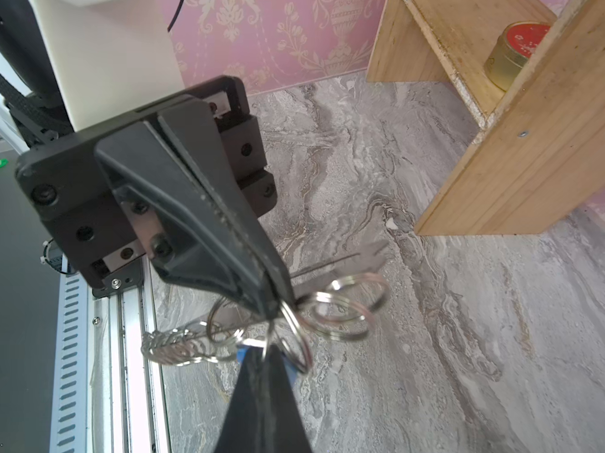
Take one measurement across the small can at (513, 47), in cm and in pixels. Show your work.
Physical size: about 8.1 cm
Opposite edges: (491, 80), (532, 22)
Apparent size = sqrt((532 - 491)^2 + (80 - 22)^2) = 71 px
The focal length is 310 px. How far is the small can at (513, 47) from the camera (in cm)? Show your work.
Distance from the camera = focal length * physical size / apparent size = 310 * 8.1 / 71 = 35.4 cm
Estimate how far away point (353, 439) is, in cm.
34.8
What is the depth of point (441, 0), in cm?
49.7
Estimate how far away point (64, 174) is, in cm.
10.9
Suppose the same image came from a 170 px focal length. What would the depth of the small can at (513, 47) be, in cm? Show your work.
Distance from the camera = focal length * physical size / apparent size = 170 * 8.1 / 71 = 19.4 cm
